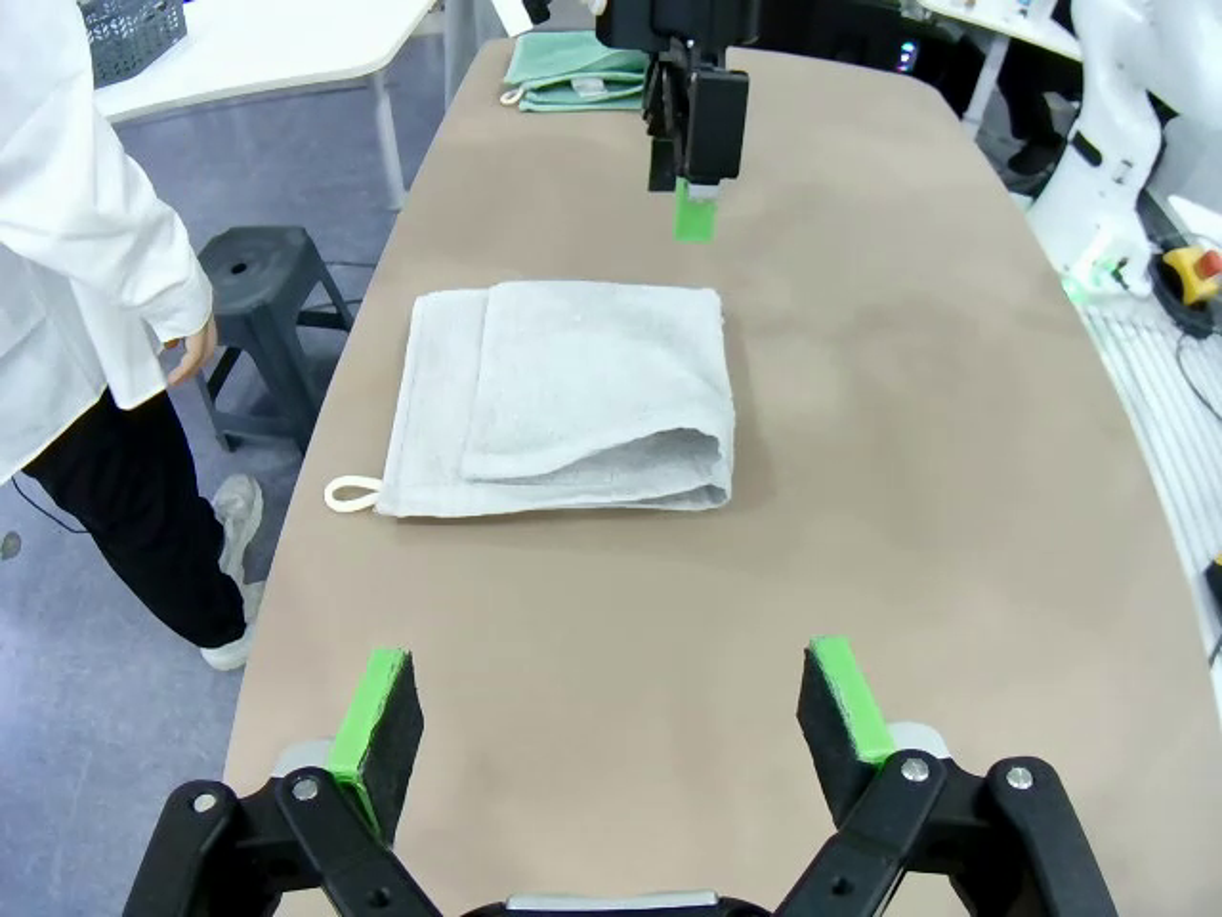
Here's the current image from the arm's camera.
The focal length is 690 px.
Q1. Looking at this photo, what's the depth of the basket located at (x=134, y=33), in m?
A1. 0.746 meters

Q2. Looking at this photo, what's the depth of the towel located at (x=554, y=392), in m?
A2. 0.428 meters

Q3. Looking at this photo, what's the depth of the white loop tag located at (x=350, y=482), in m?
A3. 0.386 meters

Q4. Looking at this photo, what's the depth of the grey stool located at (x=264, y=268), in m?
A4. 1.178 meters

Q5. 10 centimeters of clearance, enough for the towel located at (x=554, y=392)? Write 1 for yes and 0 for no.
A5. 0

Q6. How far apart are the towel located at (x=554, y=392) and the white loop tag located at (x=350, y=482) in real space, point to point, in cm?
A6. 13.6 centimeters

